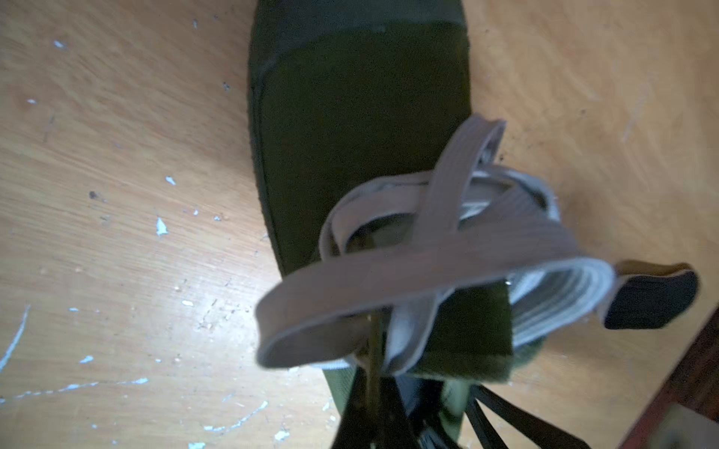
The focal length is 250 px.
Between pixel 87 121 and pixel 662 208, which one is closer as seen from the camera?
pixel 87 121

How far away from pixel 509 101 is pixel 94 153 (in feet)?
0.699

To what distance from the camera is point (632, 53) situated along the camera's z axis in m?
0.185

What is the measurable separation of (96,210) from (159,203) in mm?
22

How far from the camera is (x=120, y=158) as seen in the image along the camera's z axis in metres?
0.103

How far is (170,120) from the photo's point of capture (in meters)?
0.105

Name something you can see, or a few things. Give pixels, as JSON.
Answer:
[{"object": "shoe", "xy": [350, 136]}]

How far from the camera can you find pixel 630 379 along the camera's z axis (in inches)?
15.62

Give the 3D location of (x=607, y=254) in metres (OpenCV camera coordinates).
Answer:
(0.248, 0.027, 0.258)

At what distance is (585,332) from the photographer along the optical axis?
29.4cm

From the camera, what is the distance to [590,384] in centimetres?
34.5

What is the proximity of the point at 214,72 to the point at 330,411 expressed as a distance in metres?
0.211

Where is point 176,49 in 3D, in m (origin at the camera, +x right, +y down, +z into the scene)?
(-0.075, -0.065, 0.099)

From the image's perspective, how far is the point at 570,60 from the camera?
167mm

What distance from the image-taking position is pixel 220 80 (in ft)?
0.348

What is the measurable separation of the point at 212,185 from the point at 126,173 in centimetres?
3.1

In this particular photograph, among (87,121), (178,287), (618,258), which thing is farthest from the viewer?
(618,258)
